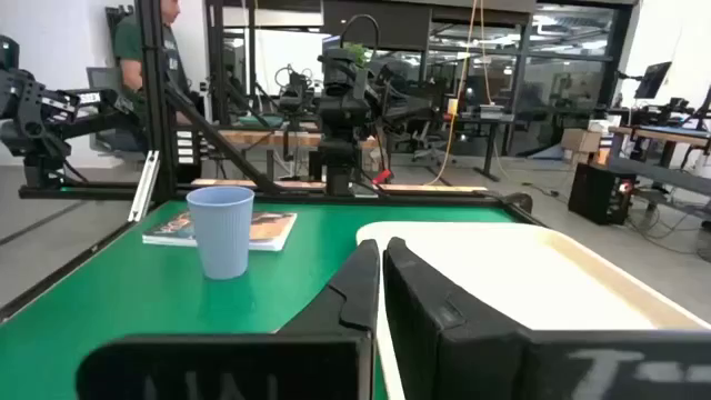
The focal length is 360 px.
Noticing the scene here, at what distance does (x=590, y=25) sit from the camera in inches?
179.12

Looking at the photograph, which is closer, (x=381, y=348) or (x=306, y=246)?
(x=381, y=348)

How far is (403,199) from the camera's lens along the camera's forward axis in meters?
0.796

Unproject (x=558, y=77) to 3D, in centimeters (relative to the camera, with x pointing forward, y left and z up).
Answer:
(471.5, -268.9, 159.9)

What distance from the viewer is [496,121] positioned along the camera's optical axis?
13.248 feet

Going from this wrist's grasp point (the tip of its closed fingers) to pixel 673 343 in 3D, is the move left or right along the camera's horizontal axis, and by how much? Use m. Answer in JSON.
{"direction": "right", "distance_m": 0.021}

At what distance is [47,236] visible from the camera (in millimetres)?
2638

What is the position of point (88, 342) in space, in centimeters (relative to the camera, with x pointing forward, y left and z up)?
(34.7, 25.9, -14.1)

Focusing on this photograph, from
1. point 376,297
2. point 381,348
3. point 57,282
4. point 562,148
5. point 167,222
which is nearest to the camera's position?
point 376,297

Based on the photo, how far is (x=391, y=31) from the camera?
14.853 ft

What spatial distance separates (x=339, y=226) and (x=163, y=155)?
1.309ft

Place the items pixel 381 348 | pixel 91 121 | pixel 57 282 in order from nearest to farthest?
pixel 381 348 < pixel 57 282 < pixel 91 121

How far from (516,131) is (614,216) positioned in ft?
6.784

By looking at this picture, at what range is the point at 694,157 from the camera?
3.134 m

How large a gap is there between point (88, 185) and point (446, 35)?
15.197 ft

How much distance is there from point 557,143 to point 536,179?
0.980 meters

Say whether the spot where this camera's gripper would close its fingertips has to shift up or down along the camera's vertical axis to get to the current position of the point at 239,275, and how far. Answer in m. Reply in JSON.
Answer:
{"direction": "down", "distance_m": 0.084}

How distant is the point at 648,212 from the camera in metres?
3.444

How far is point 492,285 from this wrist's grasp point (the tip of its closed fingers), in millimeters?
418

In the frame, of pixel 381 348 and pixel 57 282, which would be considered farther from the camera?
pixel 57 282

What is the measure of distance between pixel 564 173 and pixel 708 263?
7.601 feet

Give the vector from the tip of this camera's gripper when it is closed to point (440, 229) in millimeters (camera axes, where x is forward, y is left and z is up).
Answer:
(505, -136, -34)

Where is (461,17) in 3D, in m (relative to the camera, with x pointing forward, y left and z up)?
(4.510, -1.349, 2.282)

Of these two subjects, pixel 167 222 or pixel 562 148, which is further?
pixel 562 148

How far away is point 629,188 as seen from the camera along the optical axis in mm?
3085

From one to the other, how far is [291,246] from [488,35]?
4.897 meters

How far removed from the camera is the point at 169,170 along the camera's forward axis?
749mm
